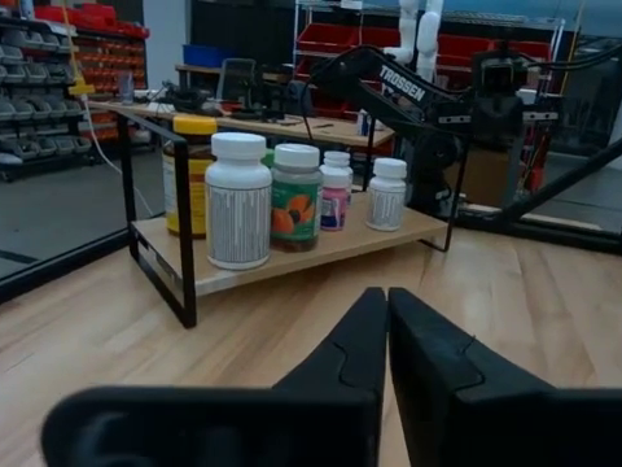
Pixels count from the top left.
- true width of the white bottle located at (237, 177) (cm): 6.1
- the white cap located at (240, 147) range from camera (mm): 385
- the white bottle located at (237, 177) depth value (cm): 39.0
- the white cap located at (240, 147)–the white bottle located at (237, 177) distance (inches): 1.1
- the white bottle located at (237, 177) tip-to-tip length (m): 0.132
